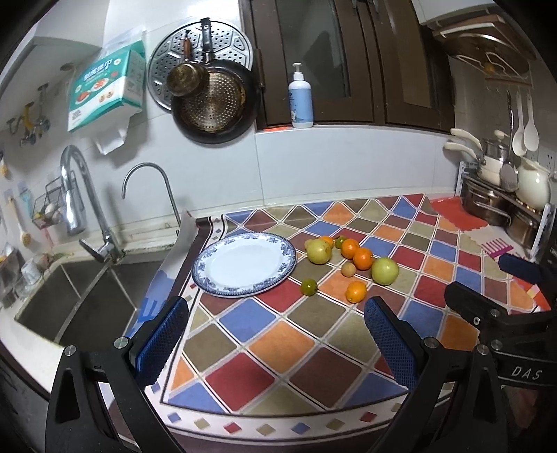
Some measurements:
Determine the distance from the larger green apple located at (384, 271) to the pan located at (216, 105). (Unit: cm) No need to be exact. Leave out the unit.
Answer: 50
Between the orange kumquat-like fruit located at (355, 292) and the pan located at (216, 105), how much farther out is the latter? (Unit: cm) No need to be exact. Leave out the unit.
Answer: 11
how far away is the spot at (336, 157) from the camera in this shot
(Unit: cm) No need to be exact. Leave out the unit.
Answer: 55
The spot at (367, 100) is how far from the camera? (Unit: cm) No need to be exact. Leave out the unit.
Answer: 52
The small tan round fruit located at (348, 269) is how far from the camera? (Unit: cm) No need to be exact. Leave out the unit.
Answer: 37
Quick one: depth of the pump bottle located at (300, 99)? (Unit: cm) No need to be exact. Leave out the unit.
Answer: 47
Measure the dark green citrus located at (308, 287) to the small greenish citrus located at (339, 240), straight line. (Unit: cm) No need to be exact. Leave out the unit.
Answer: 15
